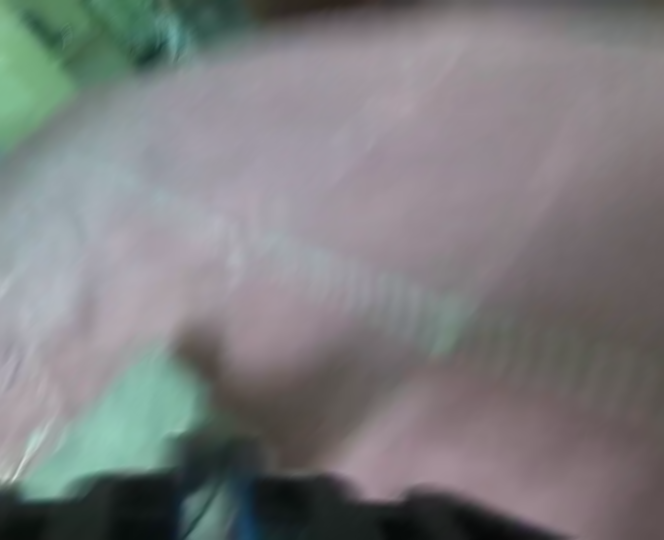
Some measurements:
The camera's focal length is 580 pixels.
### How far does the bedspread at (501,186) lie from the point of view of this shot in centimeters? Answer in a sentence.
From the lens, the bedspread at (501,186) is about 22.6 cm away.

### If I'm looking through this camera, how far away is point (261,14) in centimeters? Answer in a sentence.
The distance from the camera to point (261,14) comes out to 277.1 cm.

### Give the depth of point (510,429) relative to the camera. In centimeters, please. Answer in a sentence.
Relative to the camera, point (510,429) sits at a depth of 15.1 cm.

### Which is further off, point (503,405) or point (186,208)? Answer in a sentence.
Of the two, point (503,405) and point (186,208), the farther is point (186,208).

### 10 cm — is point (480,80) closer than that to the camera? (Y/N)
N

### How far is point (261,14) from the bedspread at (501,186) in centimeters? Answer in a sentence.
Measured point to point, point (261,14) and the bedspread at (501,186) are 287.0 cm apart.

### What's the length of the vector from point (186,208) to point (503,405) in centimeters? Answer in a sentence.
A string stretched from point (186,208) to point (503,405) would measure 26.6 cm.

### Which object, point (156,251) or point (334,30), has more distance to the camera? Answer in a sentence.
From the camera's viewpoint, the farther of point (156,251) and point (334,30) is point (334,30).

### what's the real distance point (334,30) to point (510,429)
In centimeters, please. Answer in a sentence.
The real-world distance between point (334,30) and point (510,429) is approximately 41.1 cm.

